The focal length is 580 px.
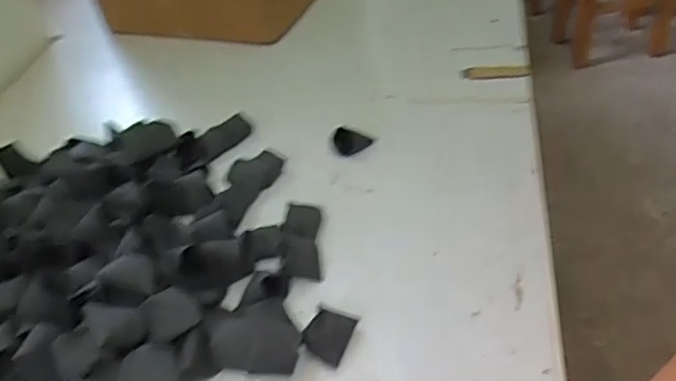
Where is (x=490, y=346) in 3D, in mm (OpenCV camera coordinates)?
(114, 116, 425)

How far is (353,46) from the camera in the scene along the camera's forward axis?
88.2cm

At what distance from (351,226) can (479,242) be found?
0.379 ft

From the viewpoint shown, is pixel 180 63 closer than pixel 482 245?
No

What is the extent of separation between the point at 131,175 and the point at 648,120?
5.186 ft

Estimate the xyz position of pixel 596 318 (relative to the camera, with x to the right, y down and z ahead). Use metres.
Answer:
(0.617, 0.307, 1.357)

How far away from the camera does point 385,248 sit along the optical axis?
512 millimetres

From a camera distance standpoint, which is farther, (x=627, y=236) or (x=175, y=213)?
(x=627, y=236)

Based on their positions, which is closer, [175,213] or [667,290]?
[175,213]

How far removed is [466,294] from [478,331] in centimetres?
3.5

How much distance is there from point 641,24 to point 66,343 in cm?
219.8

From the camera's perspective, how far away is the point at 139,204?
0.524 m

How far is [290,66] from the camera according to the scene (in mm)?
843

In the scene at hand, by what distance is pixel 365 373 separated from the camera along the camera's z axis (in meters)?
0.423

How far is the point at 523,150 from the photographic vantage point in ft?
1.910

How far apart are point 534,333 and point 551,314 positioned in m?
0.022

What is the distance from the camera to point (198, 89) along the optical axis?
33.08 inches

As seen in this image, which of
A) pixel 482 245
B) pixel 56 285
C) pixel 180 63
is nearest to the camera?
pixel 56 285

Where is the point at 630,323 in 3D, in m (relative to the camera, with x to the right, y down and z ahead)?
(0.635, 0.289, 1.230)

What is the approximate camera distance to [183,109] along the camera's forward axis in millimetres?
856

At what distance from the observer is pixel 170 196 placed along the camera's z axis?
545mm

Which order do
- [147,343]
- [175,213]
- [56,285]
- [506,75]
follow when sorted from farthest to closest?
[506,75], [175,213], [56,285], [147,343]

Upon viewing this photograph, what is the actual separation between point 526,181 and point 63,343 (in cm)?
41.8
